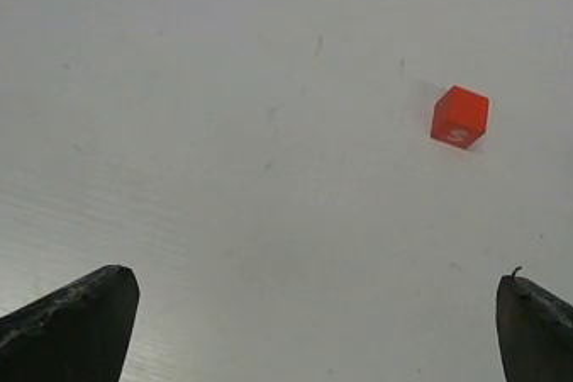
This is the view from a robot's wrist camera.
Is the red cube at (x=461, y=112) too wide for the fingers, given they open to 20 millimeters?
yes
To sit in the horizontal centre of the image, should the red cube at (x=461, y=112) move right or left?
left
